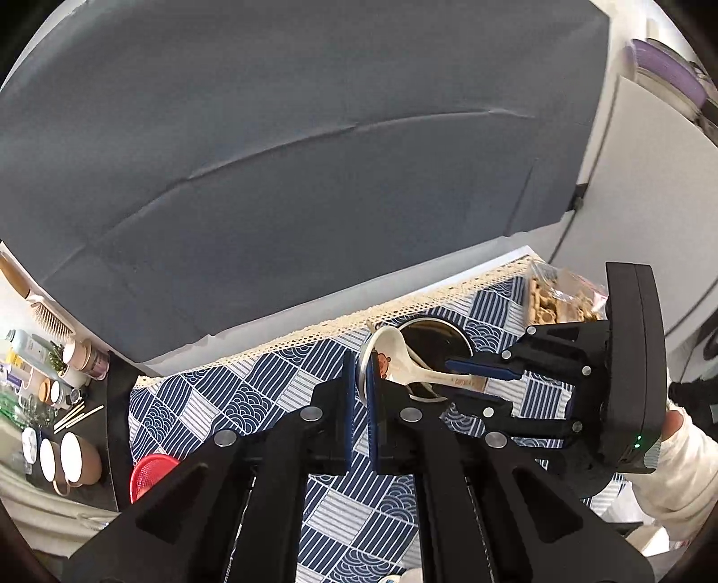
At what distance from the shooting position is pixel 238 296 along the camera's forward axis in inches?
17.65

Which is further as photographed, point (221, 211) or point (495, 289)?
point (495, 289)

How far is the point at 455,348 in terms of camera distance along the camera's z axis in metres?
0.295

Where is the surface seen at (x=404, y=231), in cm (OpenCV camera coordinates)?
(7.9, -10.4, 46.7)

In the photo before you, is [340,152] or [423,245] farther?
[423,245]

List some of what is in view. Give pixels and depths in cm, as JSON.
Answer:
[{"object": "cup", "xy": [433, 341], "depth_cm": 30.4}]

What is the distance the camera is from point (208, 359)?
1.704 feet

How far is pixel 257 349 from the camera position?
1.598ft

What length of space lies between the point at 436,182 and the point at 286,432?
42.1cm

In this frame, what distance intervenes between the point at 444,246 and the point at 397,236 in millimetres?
128

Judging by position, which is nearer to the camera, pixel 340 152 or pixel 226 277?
pixel 340 152

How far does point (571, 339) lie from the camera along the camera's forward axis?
15.5 centimetres

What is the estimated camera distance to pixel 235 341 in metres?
0.513

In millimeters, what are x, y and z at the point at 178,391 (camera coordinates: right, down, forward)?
(-348, 193, 428)

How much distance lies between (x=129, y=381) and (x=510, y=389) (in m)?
0.783

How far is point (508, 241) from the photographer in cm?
59.5

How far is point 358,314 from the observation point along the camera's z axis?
0.510 m

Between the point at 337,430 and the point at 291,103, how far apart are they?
309mm
